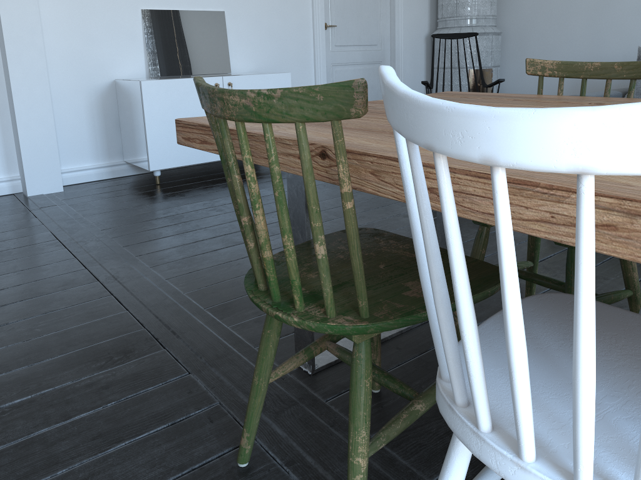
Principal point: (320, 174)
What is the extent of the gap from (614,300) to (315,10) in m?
4.15

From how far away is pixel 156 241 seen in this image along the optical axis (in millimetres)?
2675

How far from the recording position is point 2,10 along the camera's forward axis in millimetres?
3422

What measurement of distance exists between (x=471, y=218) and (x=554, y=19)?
17.9 feet

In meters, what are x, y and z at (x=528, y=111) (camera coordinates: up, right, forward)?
(0.05, 0.16, 0.42)

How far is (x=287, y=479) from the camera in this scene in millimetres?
1143

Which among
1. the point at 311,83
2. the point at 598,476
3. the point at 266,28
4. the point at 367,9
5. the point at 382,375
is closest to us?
the point at 598,476

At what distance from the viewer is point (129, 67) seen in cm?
414

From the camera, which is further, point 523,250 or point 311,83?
point 311,83

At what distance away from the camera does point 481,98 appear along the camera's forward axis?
1646mm

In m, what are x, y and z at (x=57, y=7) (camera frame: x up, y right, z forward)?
(1.15, -1.81, 3.78)

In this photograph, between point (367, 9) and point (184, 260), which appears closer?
point (184, 260)

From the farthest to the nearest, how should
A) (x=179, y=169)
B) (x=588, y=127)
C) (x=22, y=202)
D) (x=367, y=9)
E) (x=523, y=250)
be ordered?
(x=367, y=9)
(x=179, y=169)
(x=22, y=202)
(x=523, y=250)
(x=588, y=127)

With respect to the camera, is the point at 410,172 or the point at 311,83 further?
the point at 311,83

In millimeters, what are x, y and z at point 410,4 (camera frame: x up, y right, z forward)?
(1792, 954, 5812)

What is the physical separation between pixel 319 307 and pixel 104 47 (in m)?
3.64

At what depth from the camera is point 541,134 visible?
41 centimetres

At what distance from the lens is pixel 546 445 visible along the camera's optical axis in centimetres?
59

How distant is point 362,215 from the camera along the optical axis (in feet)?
9.77

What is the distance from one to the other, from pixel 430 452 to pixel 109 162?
354 cm

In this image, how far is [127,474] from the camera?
3.84 feet

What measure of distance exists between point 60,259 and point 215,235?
700 mm

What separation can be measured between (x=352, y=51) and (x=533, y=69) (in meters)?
3.93
